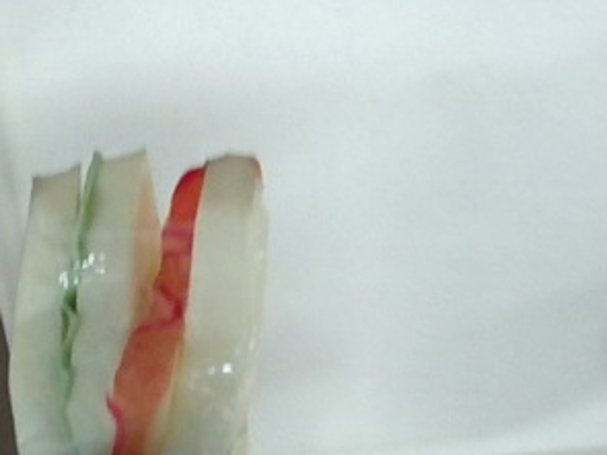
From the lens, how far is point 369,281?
33.6 cm

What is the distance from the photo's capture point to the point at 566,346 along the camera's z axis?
0.351 metres

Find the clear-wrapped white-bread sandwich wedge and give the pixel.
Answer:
(140, 381)

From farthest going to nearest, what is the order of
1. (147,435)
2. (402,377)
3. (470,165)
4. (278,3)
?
(402,377) > (470,165) > (278,3) > (147,435)

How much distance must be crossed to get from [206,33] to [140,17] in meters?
0.026

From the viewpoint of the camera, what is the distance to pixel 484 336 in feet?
1.138

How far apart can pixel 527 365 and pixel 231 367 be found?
0.758ft

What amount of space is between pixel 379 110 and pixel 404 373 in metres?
0.114

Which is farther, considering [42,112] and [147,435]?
[42,112]

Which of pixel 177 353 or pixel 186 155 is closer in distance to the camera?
pixel 177 353

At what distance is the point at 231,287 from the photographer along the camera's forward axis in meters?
0.160

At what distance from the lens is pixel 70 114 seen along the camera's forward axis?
0.306m

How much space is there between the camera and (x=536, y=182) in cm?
32.9

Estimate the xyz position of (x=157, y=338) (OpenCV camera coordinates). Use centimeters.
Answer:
(-2.8, 2.1, 15.1)

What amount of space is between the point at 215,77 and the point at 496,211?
0.413ft

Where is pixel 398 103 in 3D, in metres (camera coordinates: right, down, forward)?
(0.036, -0.048, 0.315)

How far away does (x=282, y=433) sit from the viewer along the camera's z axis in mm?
352

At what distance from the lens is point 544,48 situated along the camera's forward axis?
1.029 ft
